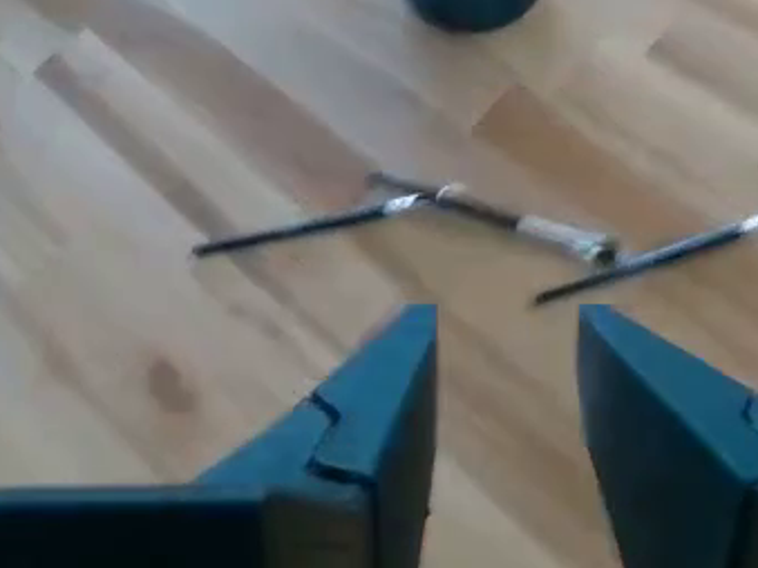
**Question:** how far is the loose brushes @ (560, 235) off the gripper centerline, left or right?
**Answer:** 4.2cm right

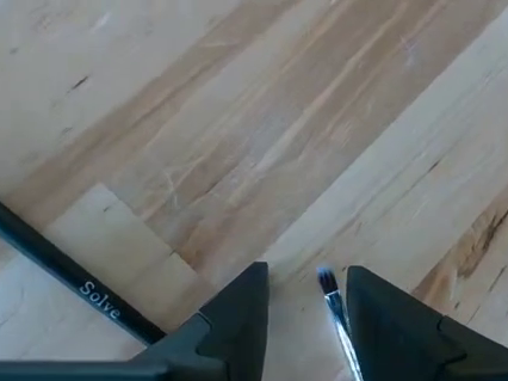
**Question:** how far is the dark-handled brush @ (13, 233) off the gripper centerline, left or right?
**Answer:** 6.7cm left

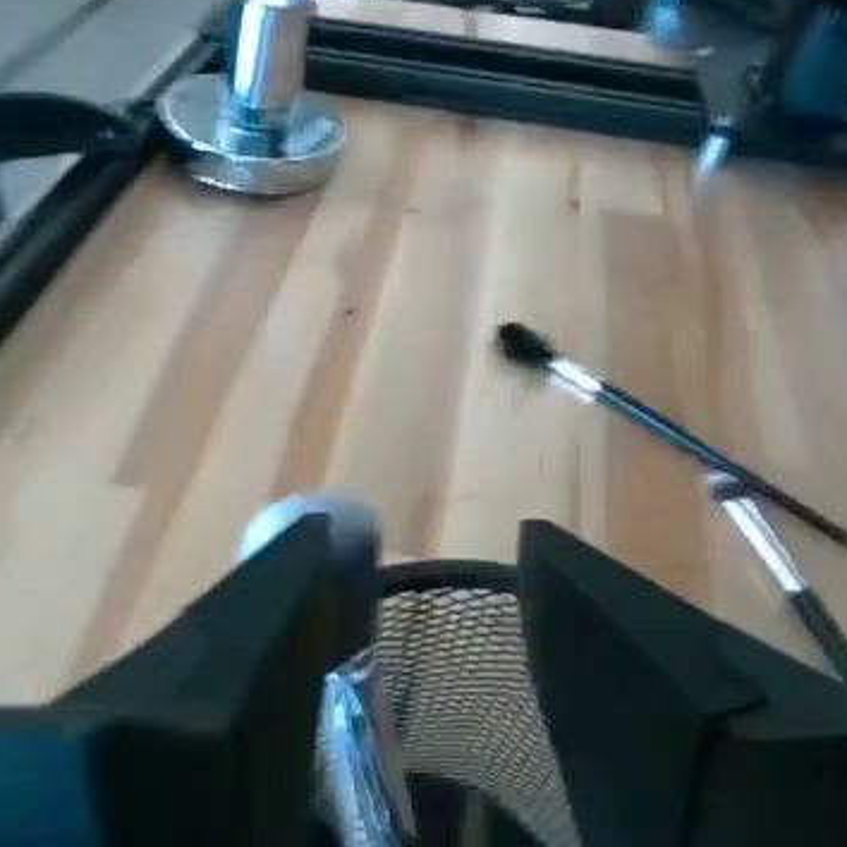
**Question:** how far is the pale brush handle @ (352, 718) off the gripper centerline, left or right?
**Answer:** 1.3cm left

